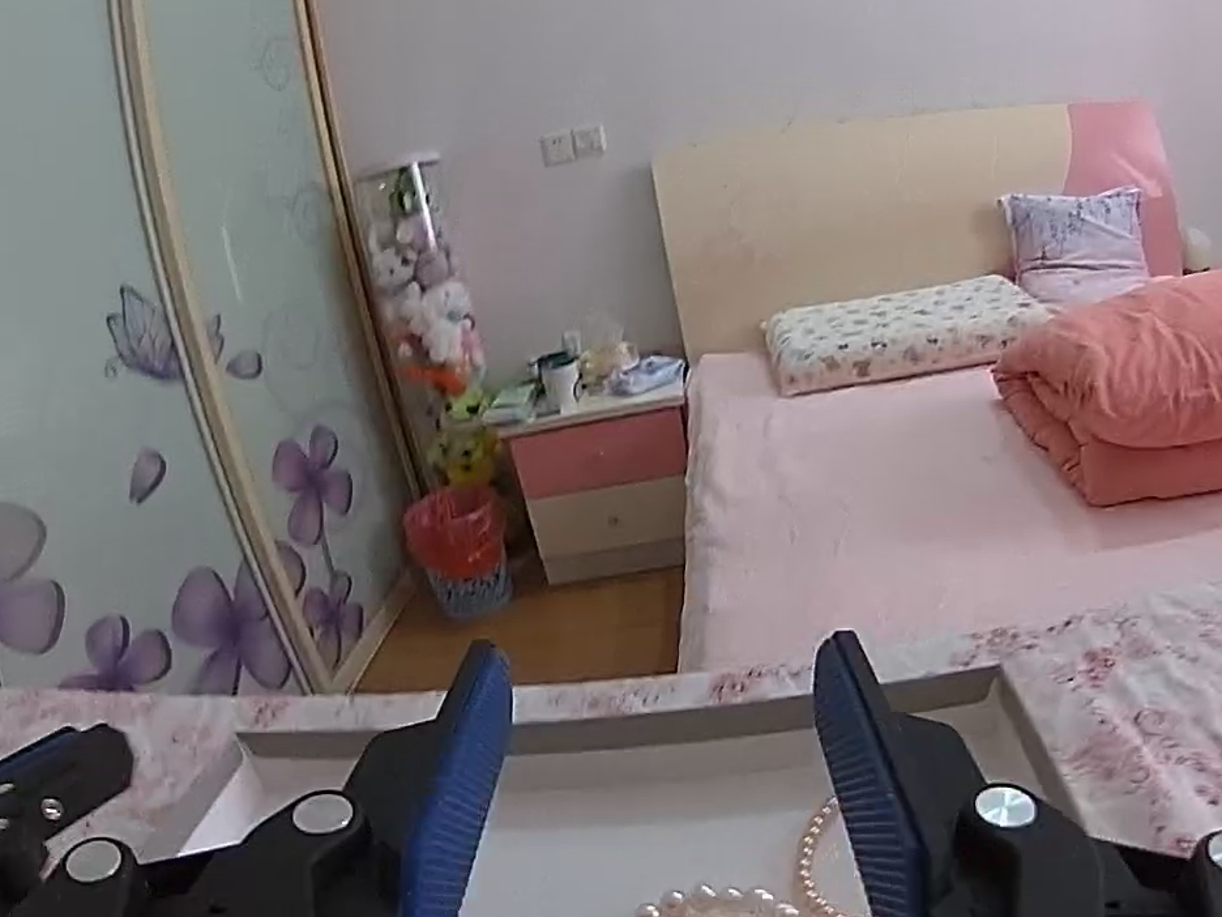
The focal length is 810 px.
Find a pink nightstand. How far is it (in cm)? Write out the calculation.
Location: (603, 473)
Edges: (590, 396), (617, 574)
Span in pixels = √((617 − 590)² + (574 − 396)²) = 180 px
Actual span ≈ 46.5 cm
Distance from the camera = focal length × actual span ÷ span in pixels = 810 × 46.5 ÷ 180 = 209.2 cm
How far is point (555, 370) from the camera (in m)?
2.055
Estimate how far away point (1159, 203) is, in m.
1.886
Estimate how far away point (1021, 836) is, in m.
0.068
